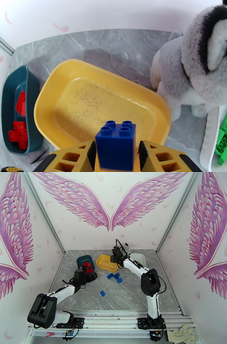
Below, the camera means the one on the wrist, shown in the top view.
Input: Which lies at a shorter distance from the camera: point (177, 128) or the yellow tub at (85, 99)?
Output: Closer: point (177, 128)
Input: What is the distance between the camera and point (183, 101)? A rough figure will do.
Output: Roughly 15 centimetres.
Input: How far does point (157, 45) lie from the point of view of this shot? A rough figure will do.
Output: Looks like 28 centimetres.
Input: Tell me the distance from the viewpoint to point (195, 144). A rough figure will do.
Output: That's 19 centimetres.
